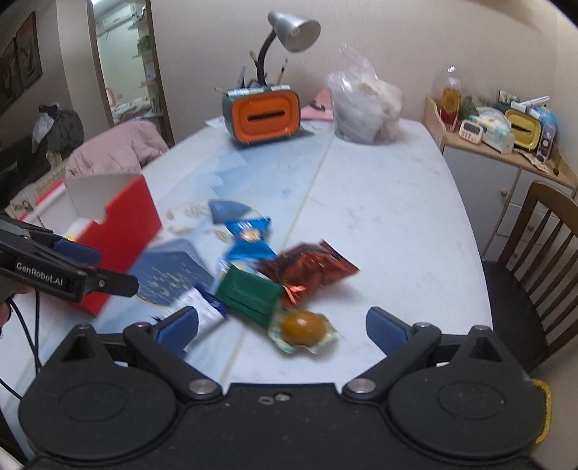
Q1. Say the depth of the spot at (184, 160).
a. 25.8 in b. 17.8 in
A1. a. 25.8 in

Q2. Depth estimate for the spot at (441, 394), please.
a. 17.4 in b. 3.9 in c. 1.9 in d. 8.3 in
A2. c. 1.9 in

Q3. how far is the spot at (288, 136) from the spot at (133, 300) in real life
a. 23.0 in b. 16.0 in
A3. a. 23.0 in

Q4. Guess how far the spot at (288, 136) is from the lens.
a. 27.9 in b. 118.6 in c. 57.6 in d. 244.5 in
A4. a. 27.9 in

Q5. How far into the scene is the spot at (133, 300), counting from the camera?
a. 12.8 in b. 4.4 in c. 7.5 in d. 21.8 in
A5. a. 12.8 in

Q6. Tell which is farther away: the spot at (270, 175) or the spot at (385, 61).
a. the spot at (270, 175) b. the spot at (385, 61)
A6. b. the spot at (385, 61)

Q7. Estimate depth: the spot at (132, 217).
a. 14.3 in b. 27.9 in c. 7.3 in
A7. a. 14.3 in

